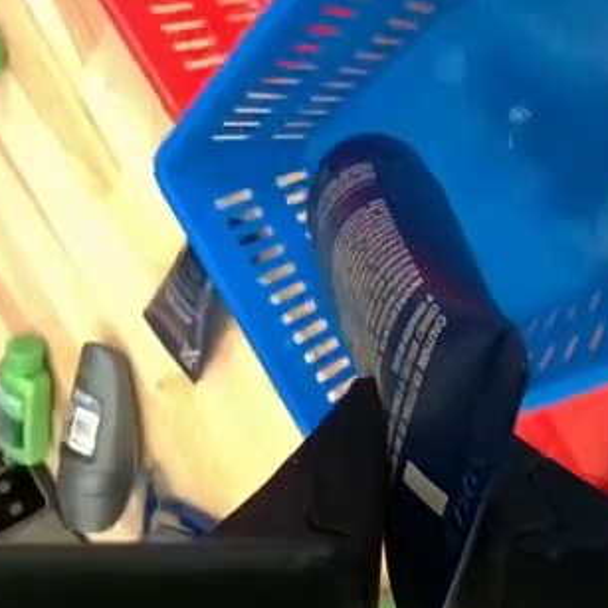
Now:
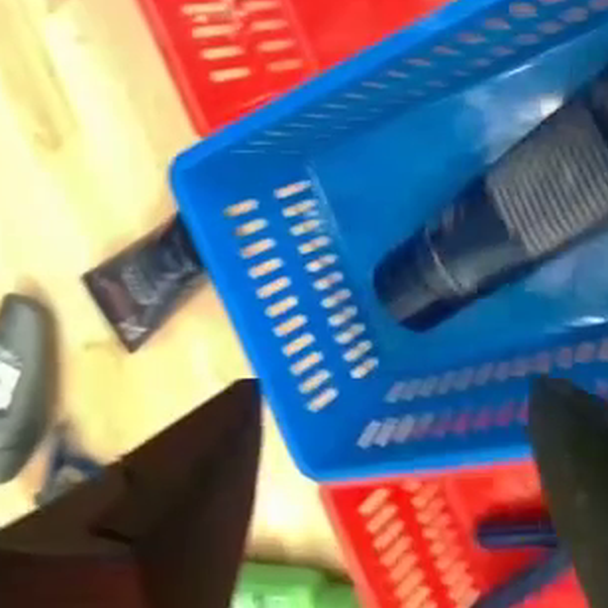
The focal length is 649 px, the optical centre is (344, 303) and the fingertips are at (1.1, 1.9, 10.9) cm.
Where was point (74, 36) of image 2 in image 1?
[104, 83]
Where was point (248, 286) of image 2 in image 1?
[259, 287]
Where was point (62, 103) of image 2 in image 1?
[104, 149]
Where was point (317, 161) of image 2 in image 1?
[318, 141]
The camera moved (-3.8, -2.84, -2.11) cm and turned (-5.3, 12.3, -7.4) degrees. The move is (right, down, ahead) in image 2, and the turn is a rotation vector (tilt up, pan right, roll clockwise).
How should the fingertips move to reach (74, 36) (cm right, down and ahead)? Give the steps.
Match in image 1: (104, 83)
Lens distortion: small
Corrected for the turn = (104, 83) rotated by (5.3, -12.3, 7.4) degrees = (-44, -59)
Parallax in x = -44 - 74 = -118 px
Pixels from centre = -44 - 344 = -388 px
Depth = (focal length * move right - pixels from centre * move ahead) / parallax = (649 * (-3.8) - (-388) * (-2.11)) / (-118) = (-2466.2 - 818.68) / (-118) = -3284.88 / (-118) = 27.8 cm
Right of the camera: about -11.8 cm
Down from the camera: about -11.6 cm
Offset = (right, down, depth) - fingertips = (-11.8, -11.6, 27.8) - (1.1, 1.9, 10.9) = (-12.9, -13.5, 16.9) cm
Between the fingers? no
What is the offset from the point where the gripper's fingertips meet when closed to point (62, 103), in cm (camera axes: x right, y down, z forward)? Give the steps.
Match in image 1: (104, 149)
Lens distortion: small
Corrected for the turn = (104, 149) rotated by (5.3, -12.3, 7.4) degrees = (-51, 18)
Parallax in x = -51 - 62 = -113 px
Pixels from centre = -51 - 344 = -395 px
Depth = (focal length * move right - pixels from centre * move ahead) / parallax = (649 * (-3.8) - (-395) * (-2.11)) / (-113) = (-2466.2 - 833.45) / (-113) = -3299.65 / (-113) = 29.2 cm
Right of the camera: about -12.8 cm
Down from the camera: about -9.1 cm
Offset = (right, down, depth) - fingertips = (-12.8, -9.1, 29.2) - (1.1, 1.9, 10.9) = (-13.9, -11.0, 18.3) cm
Between the fingers? no
